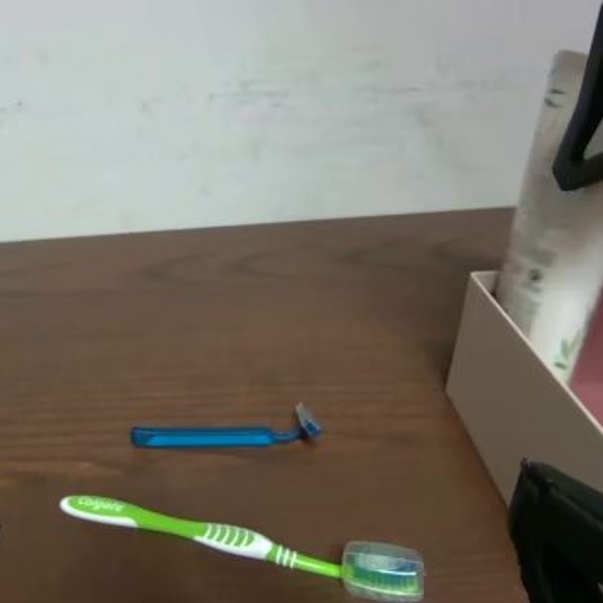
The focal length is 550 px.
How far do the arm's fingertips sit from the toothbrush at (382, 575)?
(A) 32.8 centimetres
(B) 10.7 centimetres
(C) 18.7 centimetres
(C) 18.7 centimetres
